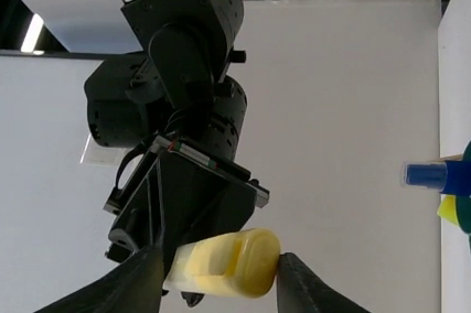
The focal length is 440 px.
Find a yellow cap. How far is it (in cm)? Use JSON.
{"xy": [234, 263], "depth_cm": 14.1}
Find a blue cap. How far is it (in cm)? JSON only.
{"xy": [436, 176], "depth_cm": 26.7}
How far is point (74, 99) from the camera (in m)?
0.894
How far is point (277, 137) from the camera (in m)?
0.774
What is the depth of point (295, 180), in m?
0.744
